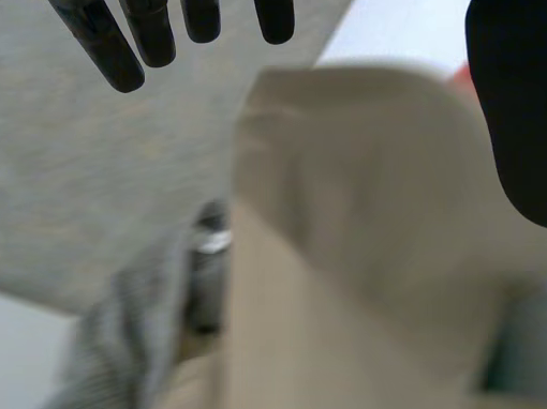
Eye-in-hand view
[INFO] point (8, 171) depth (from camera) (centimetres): 53
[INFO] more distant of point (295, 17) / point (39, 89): point (295, 17)
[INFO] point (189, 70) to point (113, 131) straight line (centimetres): 13
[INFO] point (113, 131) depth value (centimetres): 55
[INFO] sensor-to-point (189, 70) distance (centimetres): 57
